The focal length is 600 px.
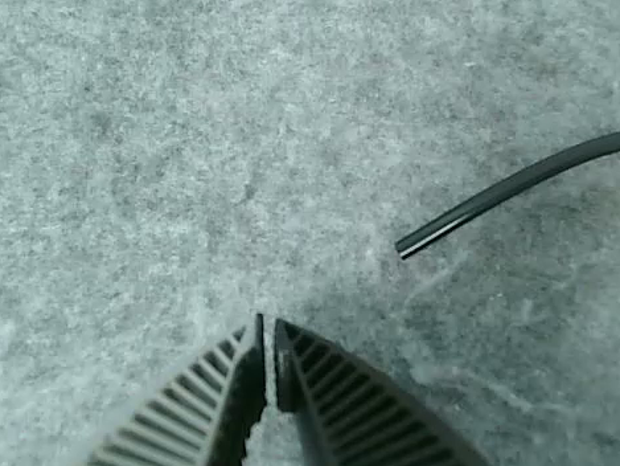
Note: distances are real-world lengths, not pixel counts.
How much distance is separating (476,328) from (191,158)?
0.091 m

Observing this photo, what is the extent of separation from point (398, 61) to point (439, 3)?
24 mm

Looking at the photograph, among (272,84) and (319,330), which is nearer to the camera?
(319,330)

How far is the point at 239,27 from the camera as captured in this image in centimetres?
18.1

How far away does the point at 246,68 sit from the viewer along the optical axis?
17.7 cm

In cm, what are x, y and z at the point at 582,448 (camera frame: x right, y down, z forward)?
(6.6, 5.2, 14.4)

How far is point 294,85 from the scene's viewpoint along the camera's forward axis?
0.175 metres

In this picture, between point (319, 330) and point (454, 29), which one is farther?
point (454, 29)

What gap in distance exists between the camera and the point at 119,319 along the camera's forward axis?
15.9cm

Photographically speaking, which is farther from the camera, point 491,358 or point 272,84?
point 272,84

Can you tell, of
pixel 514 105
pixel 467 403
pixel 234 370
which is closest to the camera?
pixel 234 370

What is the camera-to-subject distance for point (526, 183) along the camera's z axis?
0.162m

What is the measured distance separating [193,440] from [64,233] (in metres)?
0.095

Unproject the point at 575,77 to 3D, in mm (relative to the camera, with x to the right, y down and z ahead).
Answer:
(77, -45, 172)

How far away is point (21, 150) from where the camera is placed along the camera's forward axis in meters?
0.174

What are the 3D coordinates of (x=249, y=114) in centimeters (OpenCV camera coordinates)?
(-1.8, -3.4, 17.3)

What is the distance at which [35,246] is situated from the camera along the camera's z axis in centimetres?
16.6

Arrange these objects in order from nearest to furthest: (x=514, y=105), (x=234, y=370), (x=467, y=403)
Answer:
(x=234, y=370), (x=467, y=403), (x=514, y=105)

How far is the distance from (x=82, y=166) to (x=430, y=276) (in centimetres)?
10.2

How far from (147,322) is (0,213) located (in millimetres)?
53

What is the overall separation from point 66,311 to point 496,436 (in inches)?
4.52

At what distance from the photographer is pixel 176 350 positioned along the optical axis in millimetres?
156

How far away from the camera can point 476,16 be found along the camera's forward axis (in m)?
0.179
